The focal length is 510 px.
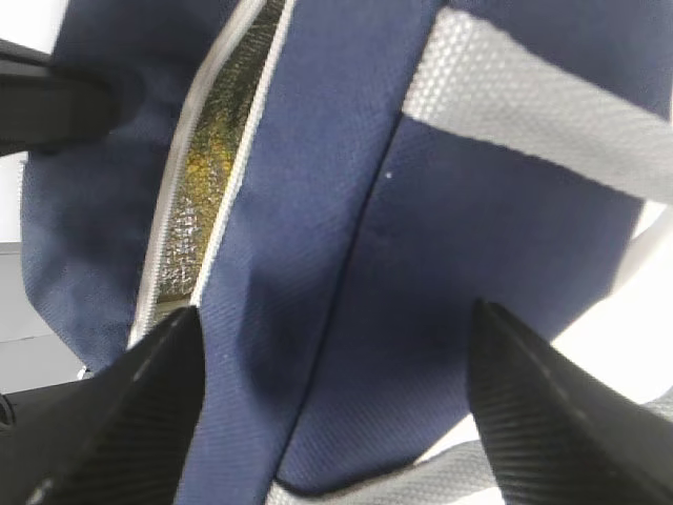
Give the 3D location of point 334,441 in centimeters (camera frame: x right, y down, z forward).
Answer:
(-0.1, 4.8, 12.0)

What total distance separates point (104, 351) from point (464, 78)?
18.7 centimetres

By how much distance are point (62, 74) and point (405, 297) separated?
146 mm

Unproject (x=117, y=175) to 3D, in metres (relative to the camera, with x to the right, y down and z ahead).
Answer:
(-0.087, -0.023, 0.205)

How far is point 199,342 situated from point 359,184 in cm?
5.1

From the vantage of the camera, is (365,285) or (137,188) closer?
(365,285)

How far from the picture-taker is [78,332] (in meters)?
0.217

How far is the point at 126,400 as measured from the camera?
0.081 m

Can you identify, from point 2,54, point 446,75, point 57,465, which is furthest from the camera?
point 2,54

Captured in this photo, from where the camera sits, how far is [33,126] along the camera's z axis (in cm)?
17.9

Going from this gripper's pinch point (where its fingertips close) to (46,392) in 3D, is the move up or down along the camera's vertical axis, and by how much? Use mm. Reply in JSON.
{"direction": "down", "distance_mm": 127}

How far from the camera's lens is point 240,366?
12.8 cm

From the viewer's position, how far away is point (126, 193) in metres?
0.207

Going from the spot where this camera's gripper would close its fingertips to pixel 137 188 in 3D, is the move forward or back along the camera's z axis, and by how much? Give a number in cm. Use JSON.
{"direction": "forward", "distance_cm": 8.7}

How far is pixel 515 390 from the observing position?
93 mm

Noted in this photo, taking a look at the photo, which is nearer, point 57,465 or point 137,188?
point 57,465

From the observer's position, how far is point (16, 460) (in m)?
0.065

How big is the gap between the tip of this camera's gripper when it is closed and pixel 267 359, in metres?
0.016

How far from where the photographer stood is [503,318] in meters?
0.107

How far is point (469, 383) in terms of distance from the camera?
0.117 m

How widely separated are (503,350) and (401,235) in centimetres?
3.0

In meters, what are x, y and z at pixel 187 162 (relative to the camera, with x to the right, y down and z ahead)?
(-0.061, -0.029, 0.210)

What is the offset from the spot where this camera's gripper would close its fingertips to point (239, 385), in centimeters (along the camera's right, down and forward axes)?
(-2.4, 1.2, 0.7)

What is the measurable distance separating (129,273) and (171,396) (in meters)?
0.127

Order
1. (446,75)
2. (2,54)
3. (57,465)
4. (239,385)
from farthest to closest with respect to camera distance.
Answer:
(2,54) → (239,385) → (446,75) → (57,465)

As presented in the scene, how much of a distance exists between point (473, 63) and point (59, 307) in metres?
0.195
